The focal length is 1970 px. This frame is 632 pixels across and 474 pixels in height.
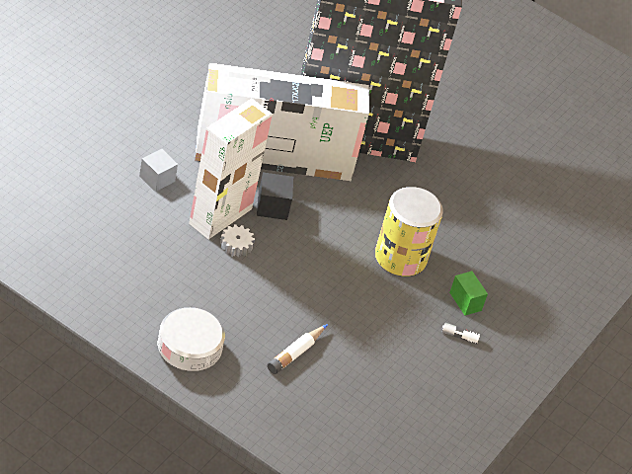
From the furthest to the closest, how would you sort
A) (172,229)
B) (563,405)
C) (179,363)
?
(563,405) → (172,229) → (179,363)

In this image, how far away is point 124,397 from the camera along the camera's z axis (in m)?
3.359

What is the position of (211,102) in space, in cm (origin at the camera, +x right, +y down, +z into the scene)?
(-14.4, -18.6, 272.2)

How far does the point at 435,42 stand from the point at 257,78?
0.829ft

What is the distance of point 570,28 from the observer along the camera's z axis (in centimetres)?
314.7

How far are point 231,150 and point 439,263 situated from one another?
14.15 inches

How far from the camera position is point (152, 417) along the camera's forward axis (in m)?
3.341

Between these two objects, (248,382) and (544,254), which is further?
(544,254)

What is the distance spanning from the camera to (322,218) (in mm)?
2774

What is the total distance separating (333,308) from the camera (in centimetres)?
266.6

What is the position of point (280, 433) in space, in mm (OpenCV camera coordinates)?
(-45, 250, 2511)

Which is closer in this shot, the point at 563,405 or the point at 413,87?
the point at 413,87

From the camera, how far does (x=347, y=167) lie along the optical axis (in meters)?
2.812

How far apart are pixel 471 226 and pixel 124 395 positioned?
2.708 feet

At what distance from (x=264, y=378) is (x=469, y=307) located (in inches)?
12.40

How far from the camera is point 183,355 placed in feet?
8.290

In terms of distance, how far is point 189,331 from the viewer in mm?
2551
